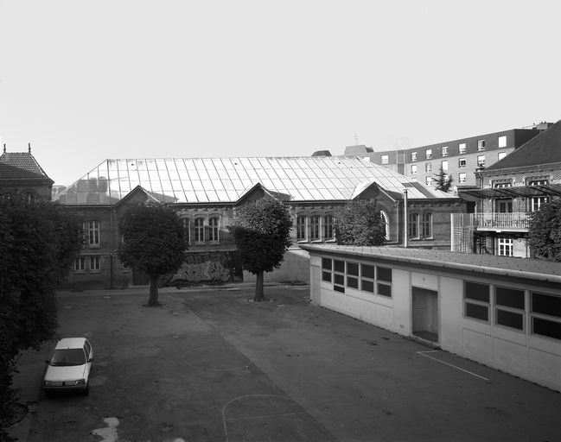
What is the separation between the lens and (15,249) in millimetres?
17000

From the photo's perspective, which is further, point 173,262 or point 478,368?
point 173,262

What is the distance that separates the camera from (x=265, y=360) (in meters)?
22.7

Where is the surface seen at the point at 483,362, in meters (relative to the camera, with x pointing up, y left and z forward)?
(-5.85, -8.40, 21.38)

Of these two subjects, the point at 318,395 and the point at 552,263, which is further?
the point at 552,263

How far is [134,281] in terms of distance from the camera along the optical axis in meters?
47.8

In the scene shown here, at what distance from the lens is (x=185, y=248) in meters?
38.0

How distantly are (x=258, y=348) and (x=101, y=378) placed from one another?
7.50 m

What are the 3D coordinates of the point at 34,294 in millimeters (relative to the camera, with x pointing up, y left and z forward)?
(-2487, 8292, 17391)

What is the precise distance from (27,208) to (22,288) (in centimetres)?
279

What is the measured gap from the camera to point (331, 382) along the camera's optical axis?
19.7 metres

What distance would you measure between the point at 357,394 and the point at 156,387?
7403mm

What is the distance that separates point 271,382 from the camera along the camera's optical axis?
1973 centimetres

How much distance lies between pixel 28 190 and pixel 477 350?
38259 mm

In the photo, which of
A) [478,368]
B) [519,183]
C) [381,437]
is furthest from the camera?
[519,183]

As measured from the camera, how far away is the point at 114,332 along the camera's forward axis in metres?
28.7

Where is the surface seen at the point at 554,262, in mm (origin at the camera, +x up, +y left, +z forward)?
(-1983, -13233, 24953)

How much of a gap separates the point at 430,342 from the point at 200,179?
112 feet

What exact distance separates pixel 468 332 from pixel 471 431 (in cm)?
776

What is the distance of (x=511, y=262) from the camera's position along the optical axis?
963 inches

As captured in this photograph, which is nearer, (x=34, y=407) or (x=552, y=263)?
(x=34, y=407)

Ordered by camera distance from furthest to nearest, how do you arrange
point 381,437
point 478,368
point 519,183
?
point 519,183 > point 478,368 > point 381,437

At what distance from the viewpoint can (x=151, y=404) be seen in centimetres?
1742
